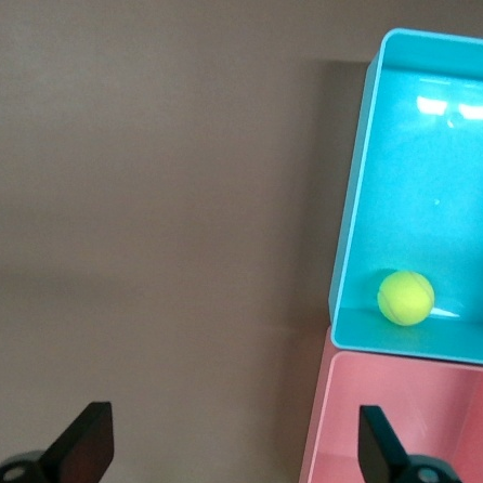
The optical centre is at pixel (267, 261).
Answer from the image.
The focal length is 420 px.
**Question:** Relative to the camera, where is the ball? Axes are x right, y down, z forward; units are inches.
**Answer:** [6.4, 1.5, 19.3]

